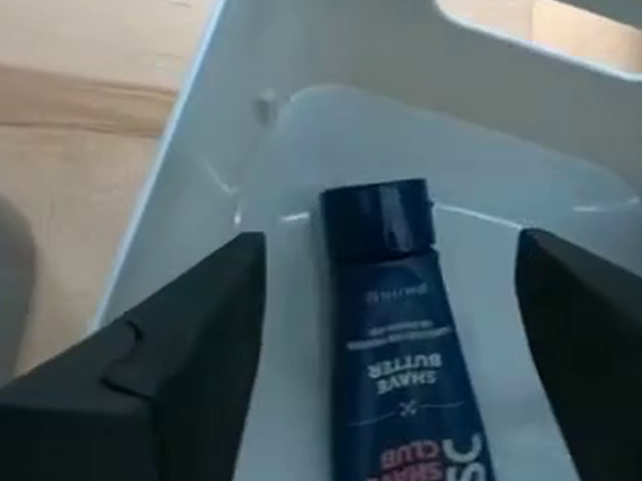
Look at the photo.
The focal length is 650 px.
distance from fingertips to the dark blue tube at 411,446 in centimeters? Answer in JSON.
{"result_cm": 7.2}

